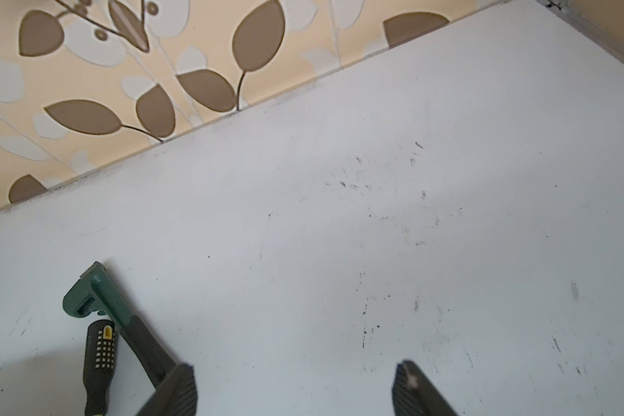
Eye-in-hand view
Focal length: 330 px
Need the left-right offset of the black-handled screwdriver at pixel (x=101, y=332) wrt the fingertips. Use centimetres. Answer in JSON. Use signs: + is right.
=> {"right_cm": -20.8}
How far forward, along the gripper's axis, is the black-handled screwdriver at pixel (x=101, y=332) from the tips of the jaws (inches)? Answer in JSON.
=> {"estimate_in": 7.9}
